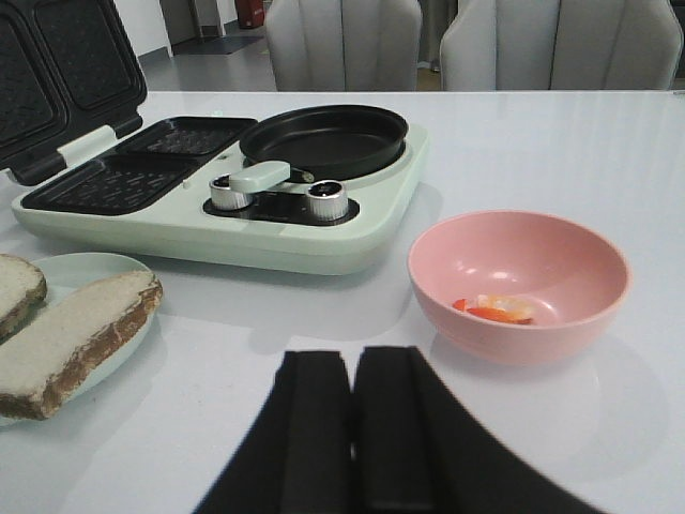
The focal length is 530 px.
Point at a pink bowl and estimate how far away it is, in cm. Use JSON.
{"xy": [520, 283], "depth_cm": 38.5}
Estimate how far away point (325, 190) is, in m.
0.403
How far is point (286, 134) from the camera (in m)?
0.568
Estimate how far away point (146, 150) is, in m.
0.568
